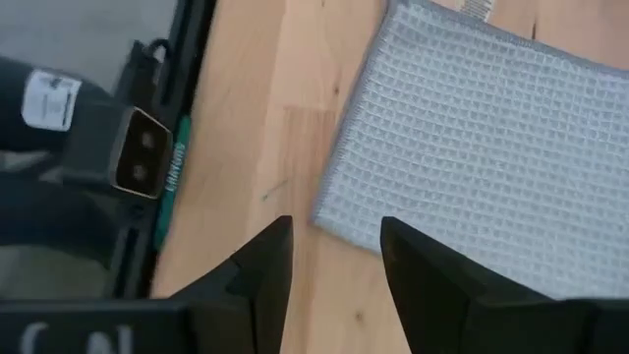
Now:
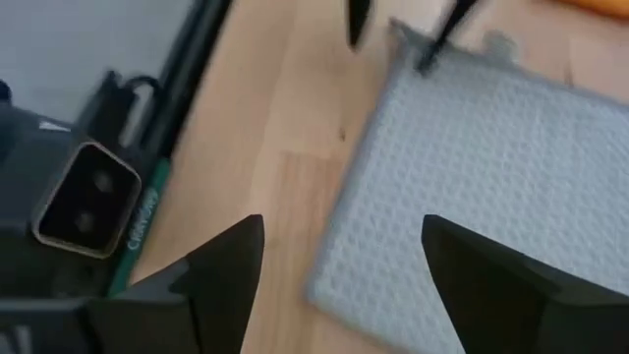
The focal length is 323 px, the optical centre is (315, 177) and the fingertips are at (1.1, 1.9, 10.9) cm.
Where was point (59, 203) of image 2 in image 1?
[123, 159]
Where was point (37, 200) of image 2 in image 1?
[109, 158]
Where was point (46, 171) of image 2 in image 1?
[111, 135]
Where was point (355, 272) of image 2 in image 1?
[349, 202]
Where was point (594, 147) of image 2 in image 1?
[543, 95]
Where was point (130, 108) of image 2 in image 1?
[153, 72]
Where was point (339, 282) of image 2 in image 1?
[337, 210]
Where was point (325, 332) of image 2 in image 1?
[328, 243]
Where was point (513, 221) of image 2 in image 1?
[472, 158]
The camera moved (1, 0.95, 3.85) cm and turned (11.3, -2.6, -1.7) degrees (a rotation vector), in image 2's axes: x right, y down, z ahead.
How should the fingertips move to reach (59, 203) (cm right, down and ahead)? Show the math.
Same point in image 1: (123, 159)
Lens distortion: small
Without the rotation = (123, 159) rotated by (-11.3, 2.6, 1.7) degrees = (141, 217)
Parallax in x = 141 - 59 = 82 px
Pixels from centre = 141 - 315 = -174 px
Depth = (focal length × move right - pixels from centre × move ahead) / parallax = (323 × 1 - (-174) × 3.85) / 82 = (323 - (-669.9)) / 82 = 992.9 / 82 = 12.1 cm
Right of the camera = (x - centre x) × depth / focal length = (59 - 315) × 12.1 / 323 = -9.6 cm
Down from the camera = (y - centre y) × depth / focal length = (203 - 177) × 12.1 / 323 = 1.0 cm
Offset = (right, down, depth) - fingertips = (-9.6, 1.0, 12.1) - (1.1, 1.9, 10.9) = (-10.7, -0.9, 1.2) cm
Between the fingers? no
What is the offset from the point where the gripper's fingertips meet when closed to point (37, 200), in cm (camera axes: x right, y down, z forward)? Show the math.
Same point in image 1: (109, 158)
Lens distortion: small
Without the rotation = (109, 158) rotated by (-11.3, 2.6, 1.7) degrees = (128, 216)
Parallax in x = 128 - 37 = 91 px
Pixels from centre = 128 - 315 = -187 px
Depth = (focal length × move right - pixels from centre × move ahead) / parallax = (323 × 1 - (-187) × 3.85) / 91 = (323 - (-719.95)) / 91 = 1042.95 / 91 = 11.5 cm
Right of the camera ≈ -10.1 cm
Down from the camera ≈ 0.8 cm
Offset = (right, down, depth) - fingertips = (-10.1, 0.8, 11.5) - (1.1, 1.9, 10.9) = (-11.2, -1.1, 0.6) cm
Between the fingers? no
